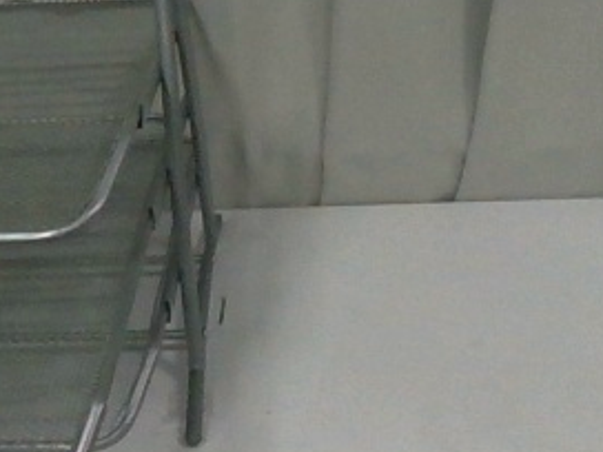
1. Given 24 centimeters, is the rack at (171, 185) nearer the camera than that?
No
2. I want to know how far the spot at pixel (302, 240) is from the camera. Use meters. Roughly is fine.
About 0.70 meters
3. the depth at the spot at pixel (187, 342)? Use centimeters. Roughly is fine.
About 52 centimeters
